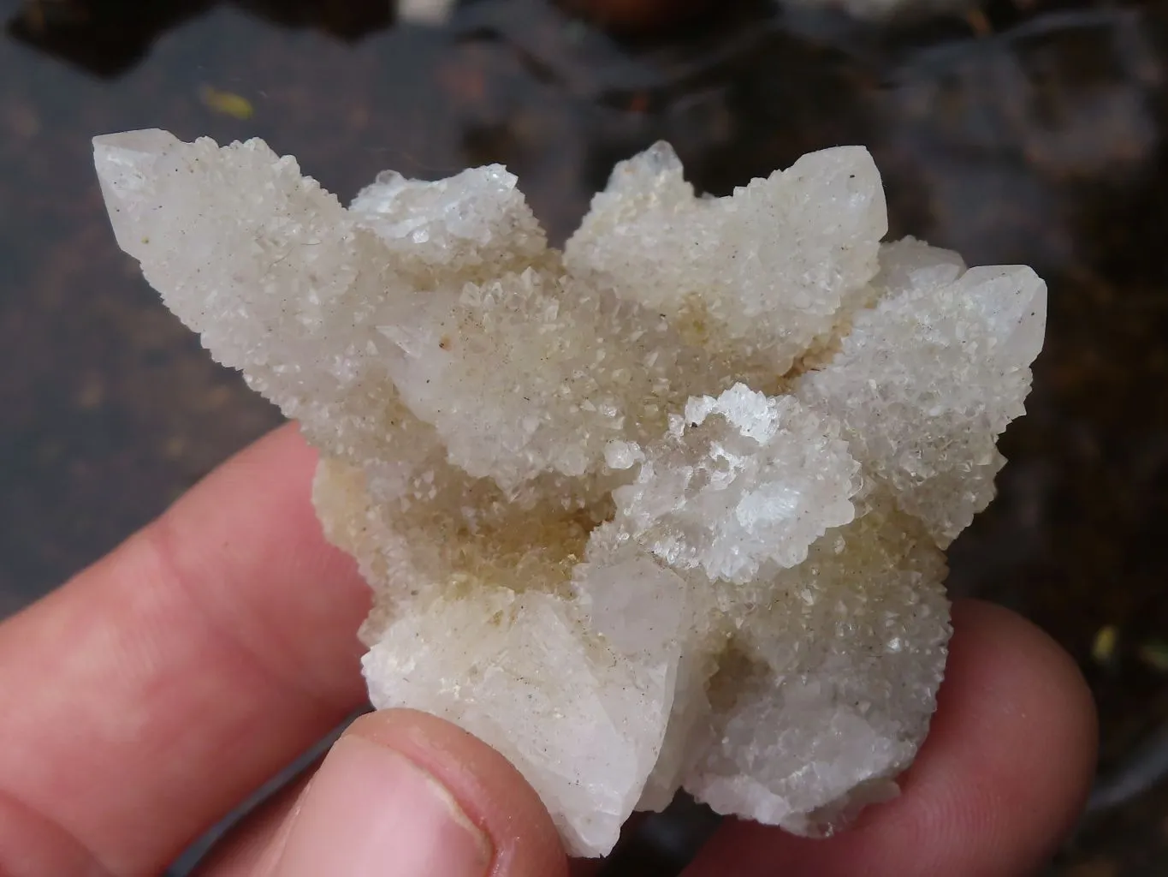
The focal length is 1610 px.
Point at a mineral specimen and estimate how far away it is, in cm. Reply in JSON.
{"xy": [620, 454], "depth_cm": 11.4}
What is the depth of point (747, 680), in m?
0.124
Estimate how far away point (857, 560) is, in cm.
11.9
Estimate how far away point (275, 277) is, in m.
0.114
